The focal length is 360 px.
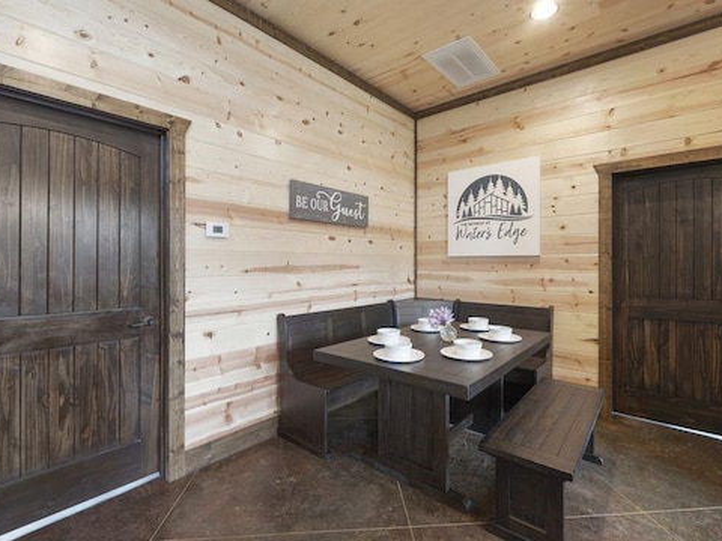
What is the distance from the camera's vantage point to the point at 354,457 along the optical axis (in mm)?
2366

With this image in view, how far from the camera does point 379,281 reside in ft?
12.1

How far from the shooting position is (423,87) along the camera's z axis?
3554mm

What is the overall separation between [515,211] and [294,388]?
2.52m

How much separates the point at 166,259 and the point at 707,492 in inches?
132

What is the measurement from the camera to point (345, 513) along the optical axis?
6.08 ft

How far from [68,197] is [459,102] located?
343 centimetres

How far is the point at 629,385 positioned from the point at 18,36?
4486 millimetres

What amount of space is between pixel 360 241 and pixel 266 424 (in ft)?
5.76

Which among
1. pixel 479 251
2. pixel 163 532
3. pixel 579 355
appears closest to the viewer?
pixel 163 532

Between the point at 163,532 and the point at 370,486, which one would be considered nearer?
the point at 163,532

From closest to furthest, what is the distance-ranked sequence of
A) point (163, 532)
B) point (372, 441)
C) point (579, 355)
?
point (163, 532)
point (372, 441)
point (579, 355)

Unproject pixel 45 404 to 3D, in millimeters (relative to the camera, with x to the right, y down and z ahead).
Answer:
(-1565, 669, 1825)

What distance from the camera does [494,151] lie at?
3.54 m

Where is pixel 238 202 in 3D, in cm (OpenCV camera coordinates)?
(-83, -46, 246)

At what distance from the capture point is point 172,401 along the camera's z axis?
216 cm

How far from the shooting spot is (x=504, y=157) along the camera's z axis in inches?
137

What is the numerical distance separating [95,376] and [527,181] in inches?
140

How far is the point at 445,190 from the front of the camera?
12.8ft

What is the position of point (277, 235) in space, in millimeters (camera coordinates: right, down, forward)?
(-622, -265, 2723)

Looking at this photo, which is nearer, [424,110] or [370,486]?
[370,486]

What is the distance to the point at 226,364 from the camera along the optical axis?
242 cm

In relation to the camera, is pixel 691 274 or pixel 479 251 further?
pixel 479 251
